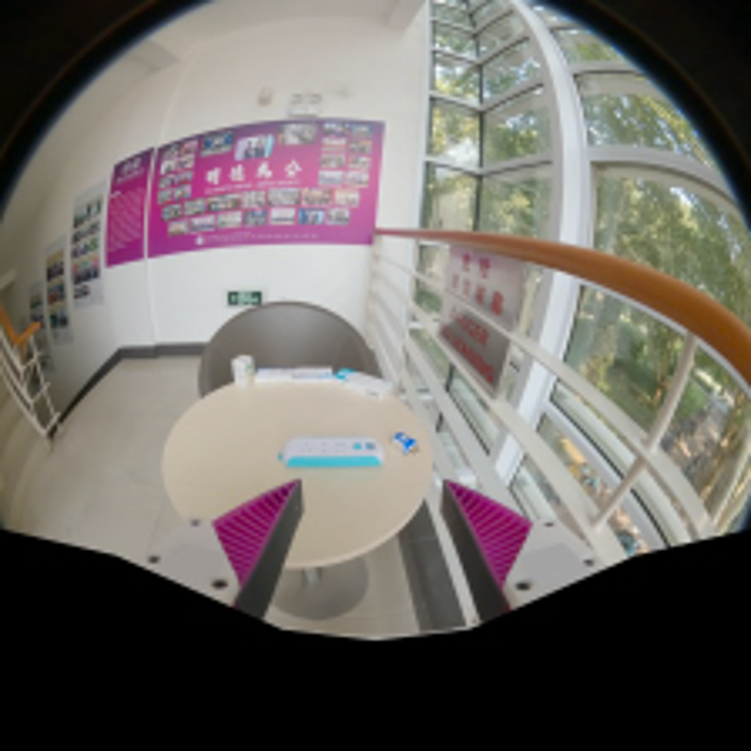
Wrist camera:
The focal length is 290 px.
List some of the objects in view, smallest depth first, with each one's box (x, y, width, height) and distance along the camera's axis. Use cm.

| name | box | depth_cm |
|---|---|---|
| white power strip | [282, 436, 100, 30] | 52.6 |
| small blue packet | [392, 432, 27, 24] | 58.8 |
| purple wall poster | [439, 248, 84, 148] | 62.5 |
| white cup | [231, 355, 24, 31] | 73.7 |
| grey chair | [198, 302, 184, 94] | 136.4 |
| purple wall poster | [148, 117, 234, 141] | 192.8 |

